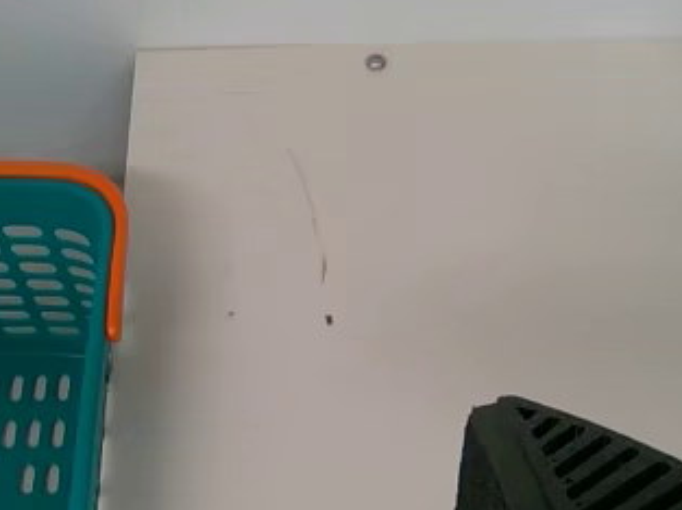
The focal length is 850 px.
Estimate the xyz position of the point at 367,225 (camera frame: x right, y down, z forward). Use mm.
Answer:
(16, -17, 545)

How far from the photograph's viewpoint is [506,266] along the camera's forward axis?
1.739 feet

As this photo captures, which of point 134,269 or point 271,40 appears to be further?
point 271,40

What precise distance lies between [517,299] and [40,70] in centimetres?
38.5

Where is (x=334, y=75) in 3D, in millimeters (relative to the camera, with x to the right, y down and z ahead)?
(-6, -125, 616)

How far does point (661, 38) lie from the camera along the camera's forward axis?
64.4cm

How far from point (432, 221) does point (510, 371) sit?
0.366ft

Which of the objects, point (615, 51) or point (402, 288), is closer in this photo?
point (402, 288)

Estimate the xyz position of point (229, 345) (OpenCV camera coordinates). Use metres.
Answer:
(-0.066, 0.053, 0.494)

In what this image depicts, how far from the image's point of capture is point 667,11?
631 millimetres

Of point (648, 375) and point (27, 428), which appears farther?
point (27, 428)

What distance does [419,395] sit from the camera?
48.0cm

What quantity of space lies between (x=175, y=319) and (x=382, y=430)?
0.140 metres

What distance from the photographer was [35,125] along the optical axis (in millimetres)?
676

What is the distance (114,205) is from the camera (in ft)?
1.541

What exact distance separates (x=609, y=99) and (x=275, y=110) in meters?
0.228

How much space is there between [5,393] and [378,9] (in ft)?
1.276

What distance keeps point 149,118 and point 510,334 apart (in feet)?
0.929

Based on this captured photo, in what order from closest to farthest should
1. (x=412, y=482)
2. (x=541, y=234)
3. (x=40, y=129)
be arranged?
(x=412, y=482) < (x=541, y=234) < (x=40, y=129)

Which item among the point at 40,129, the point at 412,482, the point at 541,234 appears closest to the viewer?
the point at 412,482

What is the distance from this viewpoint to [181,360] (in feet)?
1.598

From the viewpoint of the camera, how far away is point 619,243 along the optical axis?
0.543 metres

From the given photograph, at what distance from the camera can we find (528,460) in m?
0.104
